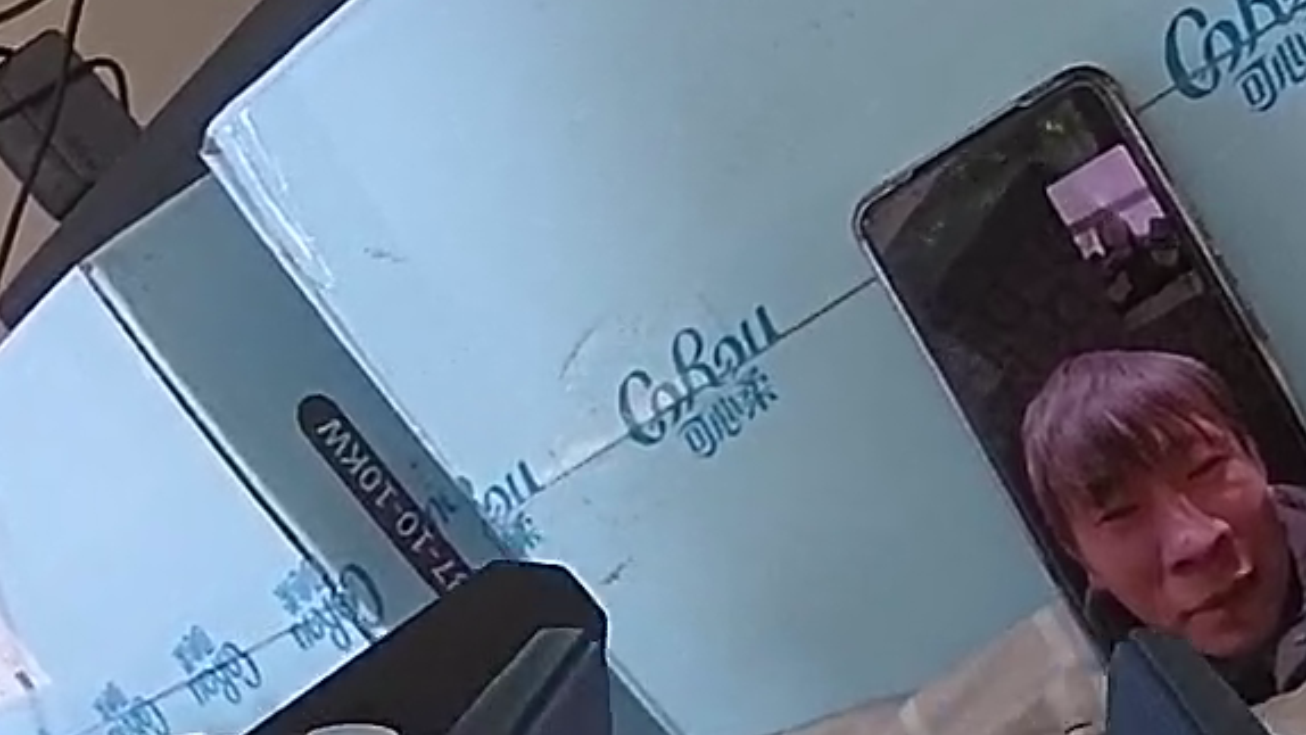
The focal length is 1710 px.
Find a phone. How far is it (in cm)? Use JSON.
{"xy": [1045, 260], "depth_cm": 40.6}
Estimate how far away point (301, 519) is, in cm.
53.3
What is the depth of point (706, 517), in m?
0.472
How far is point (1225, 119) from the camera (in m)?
0.406
